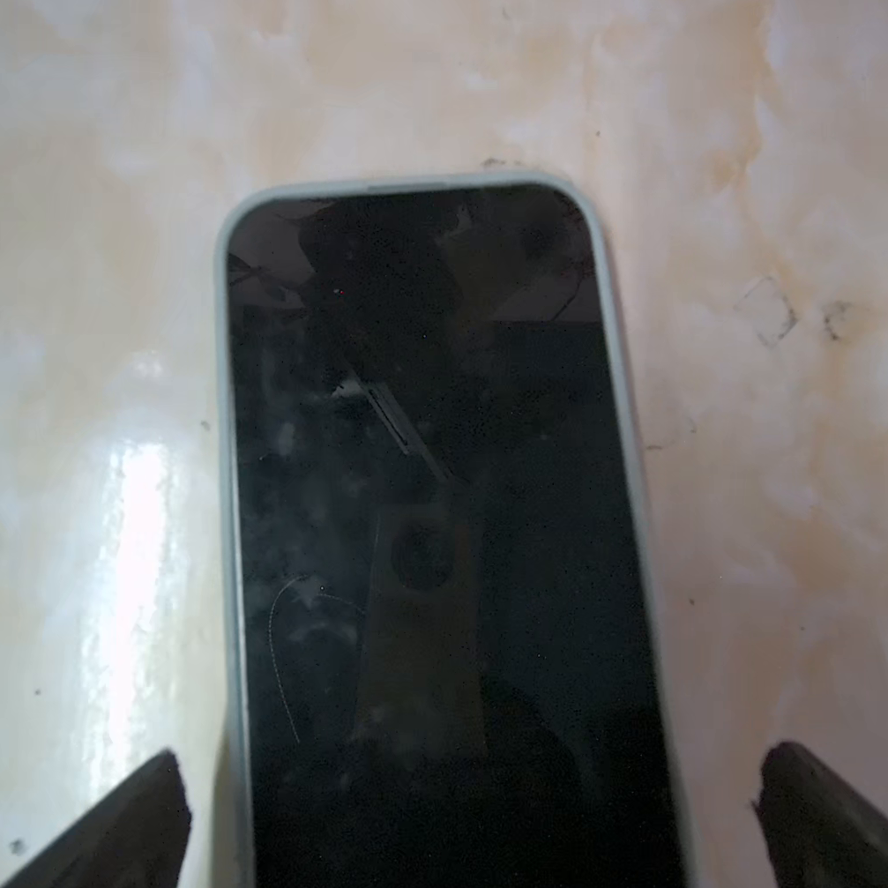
Determine the displacement, expressed in the gripper frame, that brings the fingertips to the phone near (430, 489). [centimeters]
Answer:
left: 0.9 / up: 3.4 / forward: 3.0
